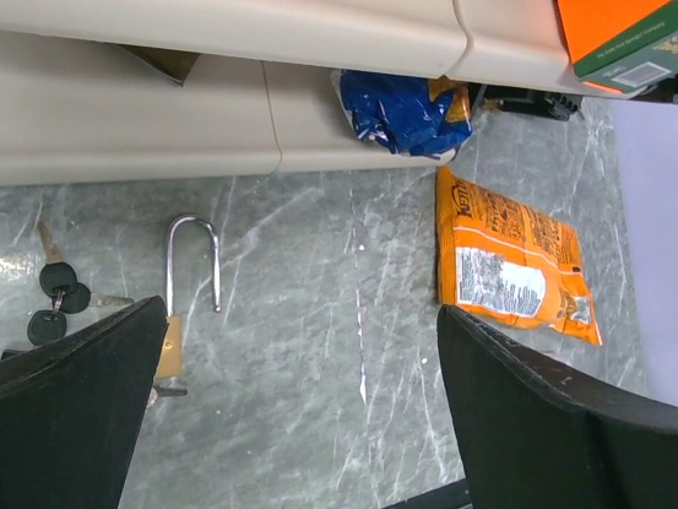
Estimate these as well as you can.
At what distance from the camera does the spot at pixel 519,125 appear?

Close to 27.1 in.

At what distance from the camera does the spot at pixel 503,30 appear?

Close to 10.7 in.

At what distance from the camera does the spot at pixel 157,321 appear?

Close to 5.5 in.

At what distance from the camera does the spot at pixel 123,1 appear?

Close to 6.0 in.

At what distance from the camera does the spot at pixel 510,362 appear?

Close to 3.8 in.

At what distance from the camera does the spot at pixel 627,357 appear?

Close to 30.9 in.

